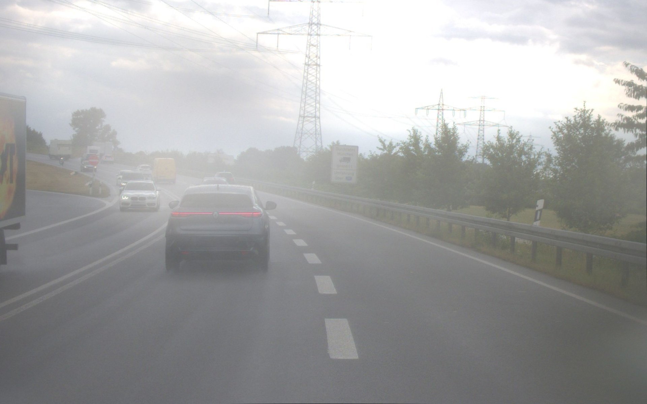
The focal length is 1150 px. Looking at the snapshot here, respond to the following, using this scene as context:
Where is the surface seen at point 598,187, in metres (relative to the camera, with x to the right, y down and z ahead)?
(9.17, -0.36, 38.24)

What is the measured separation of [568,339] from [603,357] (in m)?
1.42

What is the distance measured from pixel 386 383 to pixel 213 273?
32.6ft

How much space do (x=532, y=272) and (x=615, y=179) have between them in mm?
19789

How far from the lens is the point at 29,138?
2019 centimetres

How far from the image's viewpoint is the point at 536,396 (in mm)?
8497

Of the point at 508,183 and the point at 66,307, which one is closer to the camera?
the point at 66,307

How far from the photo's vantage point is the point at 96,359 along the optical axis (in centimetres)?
1008

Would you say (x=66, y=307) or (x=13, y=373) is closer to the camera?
(x=13, y=373)

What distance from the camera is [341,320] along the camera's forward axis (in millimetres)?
12922

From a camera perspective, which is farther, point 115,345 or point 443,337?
point 443,337

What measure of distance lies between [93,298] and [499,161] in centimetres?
3534

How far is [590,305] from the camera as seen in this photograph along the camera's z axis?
14753 mm

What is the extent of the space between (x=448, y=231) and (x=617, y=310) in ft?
61.7

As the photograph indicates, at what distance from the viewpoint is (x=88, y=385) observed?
889cm

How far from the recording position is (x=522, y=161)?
160 ft

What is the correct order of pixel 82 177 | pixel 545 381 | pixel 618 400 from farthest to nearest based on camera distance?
pixel 82 177 > pixel 545 381 > pixel 618 400

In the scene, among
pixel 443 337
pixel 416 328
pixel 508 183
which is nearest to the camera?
pixel 443 337

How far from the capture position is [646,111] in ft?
97.9

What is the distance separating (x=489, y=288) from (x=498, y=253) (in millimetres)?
8331

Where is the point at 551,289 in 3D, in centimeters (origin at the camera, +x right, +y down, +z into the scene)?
(338, 133, 1696)

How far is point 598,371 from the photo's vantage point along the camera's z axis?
9.56 m

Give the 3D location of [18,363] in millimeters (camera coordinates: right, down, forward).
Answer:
(-2565, 1393, 9758)
